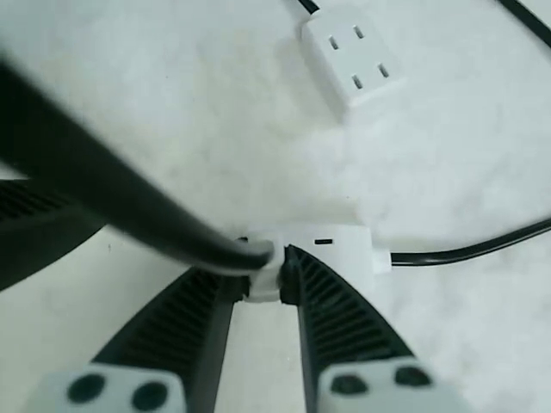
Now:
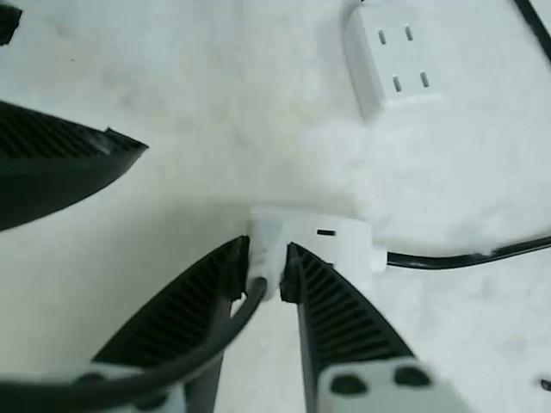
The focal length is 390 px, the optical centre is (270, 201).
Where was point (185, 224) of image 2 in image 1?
hidden
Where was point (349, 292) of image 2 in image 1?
on the gripper
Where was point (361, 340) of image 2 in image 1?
on the gripper
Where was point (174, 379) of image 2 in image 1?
on the gripper
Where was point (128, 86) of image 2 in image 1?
hidden
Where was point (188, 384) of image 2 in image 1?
on the gripper
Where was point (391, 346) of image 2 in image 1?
on the gripper
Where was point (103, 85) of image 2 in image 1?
hidden
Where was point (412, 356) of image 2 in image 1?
on the gripper
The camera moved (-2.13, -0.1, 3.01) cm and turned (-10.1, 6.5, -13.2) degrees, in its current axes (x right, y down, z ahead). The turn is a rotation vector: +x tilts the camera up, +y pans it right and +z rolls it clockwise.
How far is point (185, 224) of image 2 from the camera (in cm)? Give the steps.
In image 1: hidden, so can't triangulate
Depth ≈ 13.5 cm
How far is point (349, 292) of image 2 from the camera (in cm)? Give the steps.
In image 1: it moves with the camera, so can't triangulate
Depth ≈ 10.5 cm
